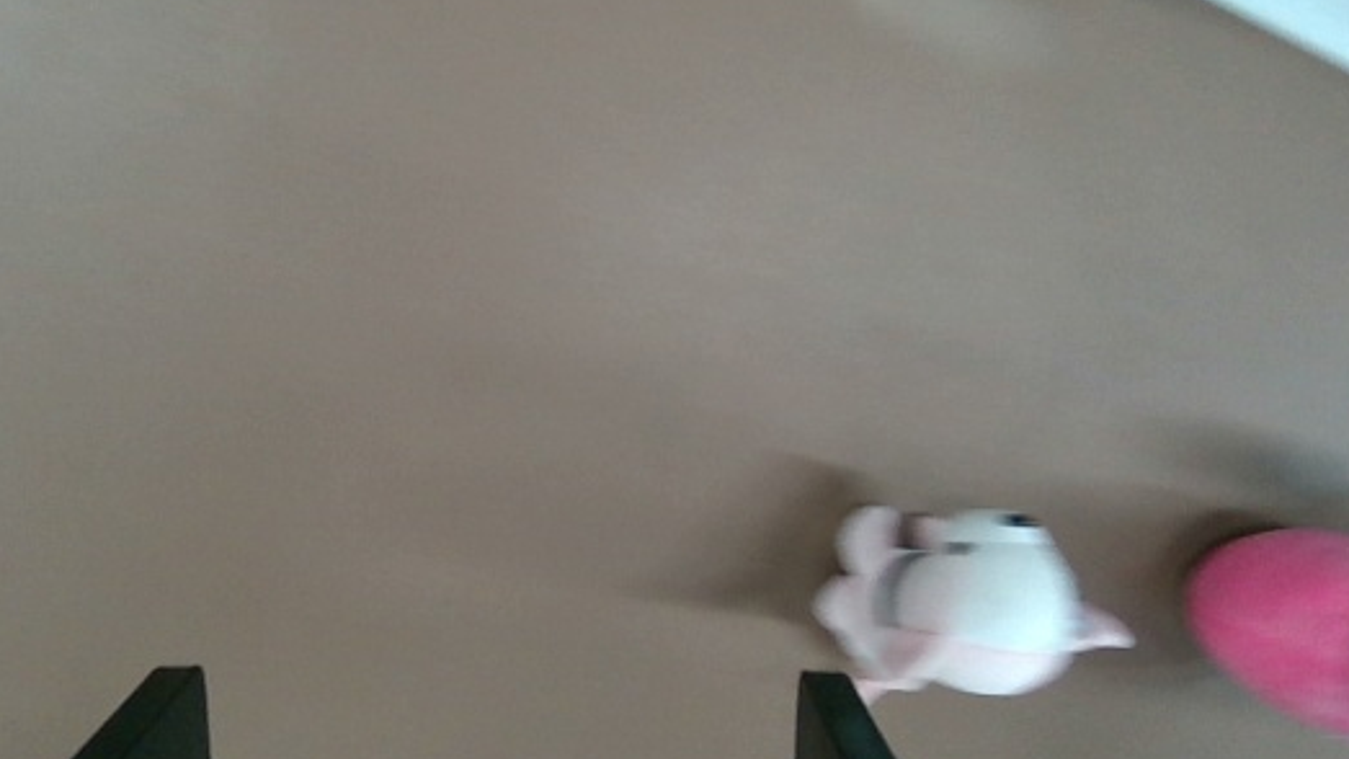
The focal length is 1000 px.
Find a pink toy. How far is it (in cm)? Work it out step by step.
Position in the image: (1283, 600)
Endpoints: (1284, 530), (1284, 711)
Size in pixels = 711 - 530 = 181 px
Real size: about 13.5 cm
Distance = focal length * real size / size in pixels = 1000 * 13.5 / 181 = 74.6 cm
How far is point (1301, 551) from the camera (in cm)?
74.8
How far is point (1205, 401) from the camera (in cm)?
79.2
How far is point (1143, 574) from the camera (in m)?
0.806
